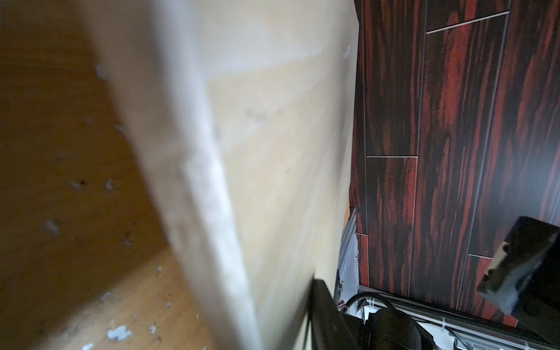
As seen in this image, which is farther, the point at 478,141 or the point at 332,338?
the point at 478,141

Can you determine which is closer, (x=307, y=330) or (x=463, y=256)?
(x=307, y=330)

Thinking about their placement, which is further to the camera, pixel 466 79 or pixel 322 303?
pixel 466 79

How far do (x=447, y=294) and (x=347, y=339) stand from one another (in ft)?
2.248

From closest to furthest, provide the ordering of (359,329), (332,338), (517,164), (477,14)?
(332,338) < (359,329) < (477,14) < (517,164)

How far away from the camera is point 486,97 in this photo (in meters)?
0.368

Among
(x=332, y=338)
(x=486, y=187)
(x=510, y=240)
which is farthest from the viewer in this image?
(x=486, y=187)

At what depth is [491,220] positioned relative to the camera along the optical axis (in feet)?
1.400

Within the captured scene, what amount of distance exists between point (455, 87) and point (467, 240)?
1.080 ft

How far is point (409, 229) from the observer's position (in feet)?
1.720

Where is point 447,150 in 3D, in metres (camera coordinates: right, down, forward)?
(0.357, -0.048, 0.427)

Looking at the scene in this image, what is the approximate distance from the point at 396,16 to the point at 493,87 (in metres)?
0.218

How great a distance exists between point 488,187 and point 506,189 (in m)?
0.027

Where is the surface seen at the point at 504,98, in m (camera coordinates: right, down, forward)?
(0.404, -0.129, 0.357)

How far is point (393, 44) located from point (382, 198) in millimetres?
334

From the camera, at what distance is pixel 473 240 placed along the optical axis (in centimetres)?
45.8

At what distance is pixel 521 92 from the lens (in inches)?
13.53

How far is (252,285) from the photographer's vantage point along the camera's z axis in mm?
62

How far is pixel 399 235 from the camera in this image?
54.4 centimetres

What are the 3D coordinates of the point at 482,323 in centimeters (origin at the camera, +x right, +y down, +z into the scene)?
(50.9, 35.2, 49.7)

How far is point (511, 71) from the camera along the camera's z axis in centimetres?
34.2

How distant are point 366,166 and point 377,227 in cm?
17.2

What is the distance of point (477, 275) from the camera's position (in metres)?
0.478
